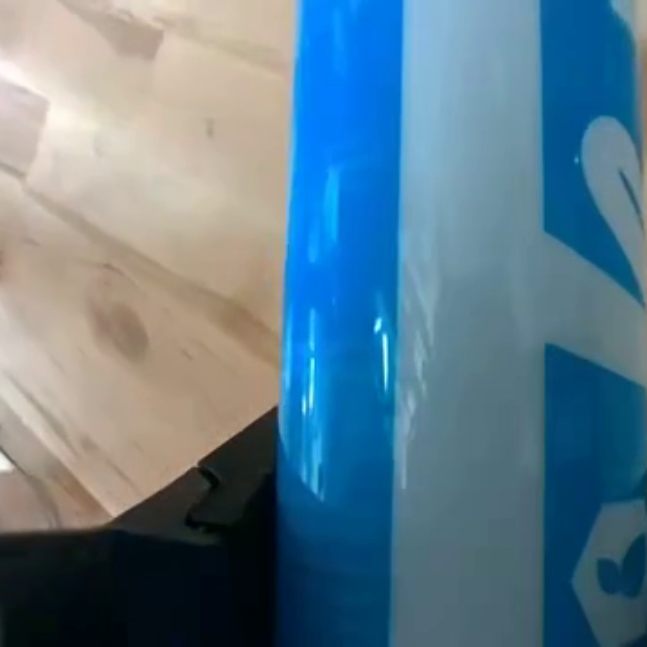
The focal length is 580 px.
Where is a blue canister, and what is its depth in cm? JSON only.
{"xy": [466, 457], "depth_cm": 6.3}
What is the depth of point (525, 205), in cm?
6.9
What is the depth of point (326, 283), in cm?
7.0
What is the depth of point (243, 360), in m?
0.201
